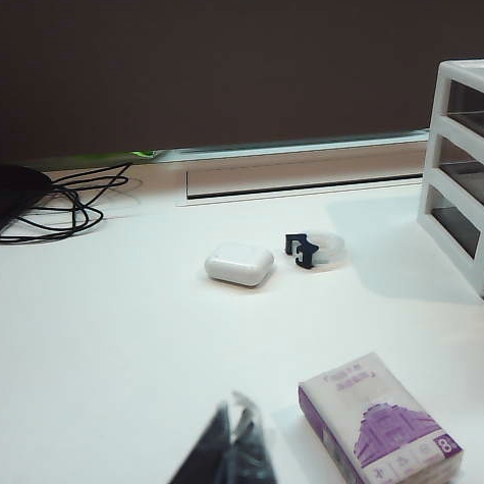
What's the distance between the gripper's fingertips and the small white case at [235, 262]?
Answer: 30.1 cm.
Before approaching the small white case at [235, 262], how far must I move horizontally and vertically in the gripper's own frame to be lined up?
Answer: Left: 3.1 cm, down: 12.8 cm.
